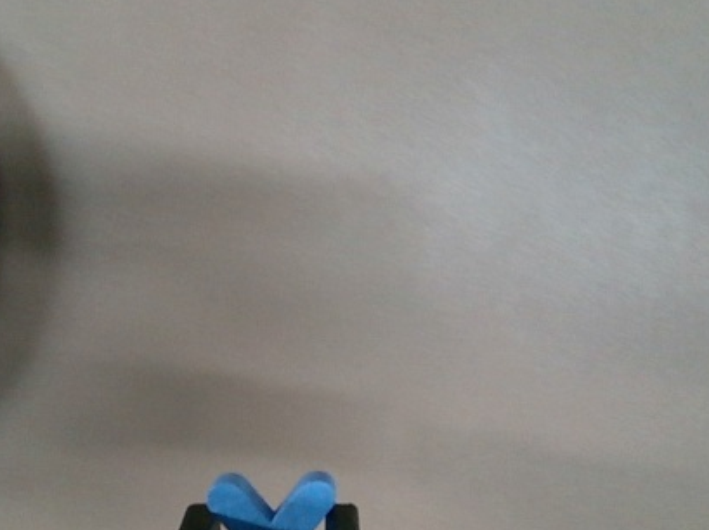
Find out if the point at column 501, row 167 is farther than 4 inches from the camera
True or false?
true

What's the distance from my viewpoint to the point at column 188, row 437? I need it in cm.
24.7 centimetres

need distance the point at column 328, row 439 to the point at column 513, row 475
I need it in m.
0.071 metres

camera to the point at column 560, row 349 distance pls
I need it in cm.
24.9 centimetres

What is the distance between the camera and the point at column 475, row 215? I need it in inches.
9.5 inches

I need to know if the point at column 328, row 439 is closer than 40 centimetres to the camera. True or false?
true

